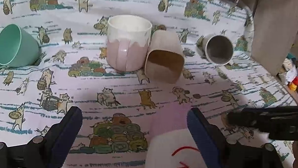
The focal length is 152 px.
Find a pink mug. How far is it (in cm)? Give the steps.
Pixel: (128, 44)
Edge pixels: (107, 41), (149, 46)
Size in the image = √((149 - 107)² + (46 - 41)²) = 42 px
Real size ≈ 7.7 cm
Distance = focal length · real size / size in the image = 152 · 7.7 / 42 = 27.9 cm
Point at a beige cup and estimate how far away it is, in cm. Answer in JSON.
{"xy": [165, 56], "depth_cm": 26.8}
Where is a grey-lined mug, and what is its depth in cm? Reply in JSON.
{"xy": [218, 49], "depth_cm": 39.4}
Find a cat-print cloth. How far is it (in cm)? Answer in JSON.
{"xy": [11, 100], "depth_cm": 20.0}
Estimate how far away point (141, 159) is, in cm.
16.5
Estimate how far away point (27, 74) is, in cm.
25.7
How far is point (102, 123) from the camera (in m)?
0.201
